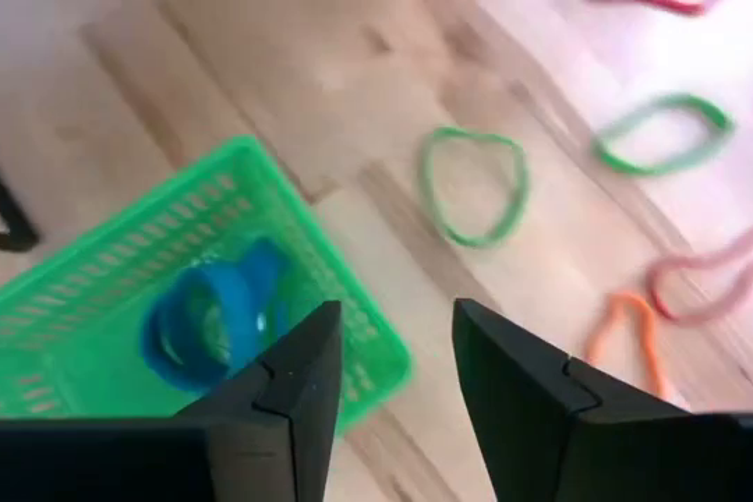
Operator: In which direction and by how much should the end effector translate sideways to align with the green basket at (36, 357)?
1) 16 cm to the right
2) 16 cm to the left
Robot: 2) 16 cm to the left
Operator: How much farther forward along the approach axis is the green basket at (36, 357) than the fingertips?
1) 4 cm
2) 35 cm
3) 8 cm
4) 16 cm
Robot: 3) 8 cm
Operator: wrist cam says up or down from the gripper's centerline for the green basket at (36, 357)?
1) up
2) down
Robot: 2) down
